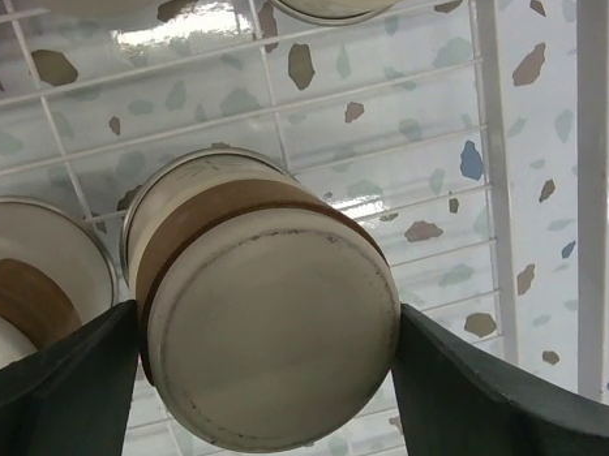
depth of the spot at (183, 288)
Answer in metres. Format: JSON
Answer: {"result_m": 0.113}
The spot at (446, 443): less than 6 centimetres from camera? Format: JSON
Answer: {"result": false}
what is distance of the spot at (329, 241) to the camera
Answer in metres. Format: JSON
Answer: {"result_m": 0.118}
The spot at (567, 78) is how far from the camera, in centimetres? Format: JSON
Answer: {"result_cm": 27.3}
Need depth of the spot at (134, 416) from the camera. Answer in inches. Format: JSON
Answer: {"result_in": 11.2}
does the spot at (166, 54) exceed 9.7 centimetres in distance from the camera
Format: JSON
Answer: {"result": true}
